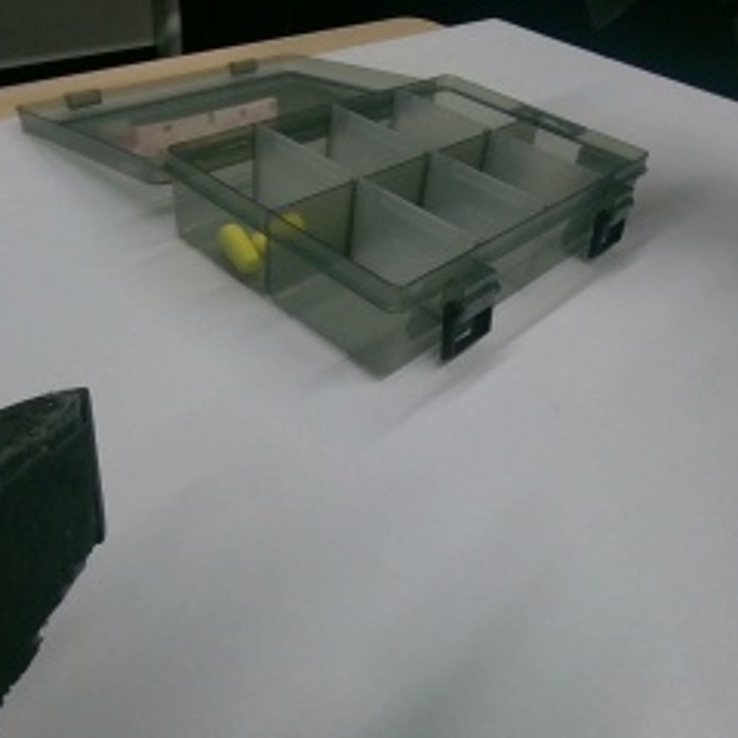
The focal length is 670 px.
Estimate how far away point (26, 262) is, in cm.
27.4
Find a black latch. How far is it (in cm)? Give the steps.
Location: (472, 290)
Edge pixels: (468, 344), (473, 268)
Size in pixels = √((473 - 468)² + (344 - 268)²) = 76 px
Physical size ≈ 3.0 cm
Distance from the camera = focal length × physical size / size in pixels = 670 × 3.0 / 76 = 26.4 cm
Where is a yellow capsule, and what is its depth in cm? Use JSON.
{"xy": [232, 238], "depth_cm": 27.5}
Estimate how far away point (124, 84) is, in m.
0.414
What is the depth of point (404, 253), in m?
0.271
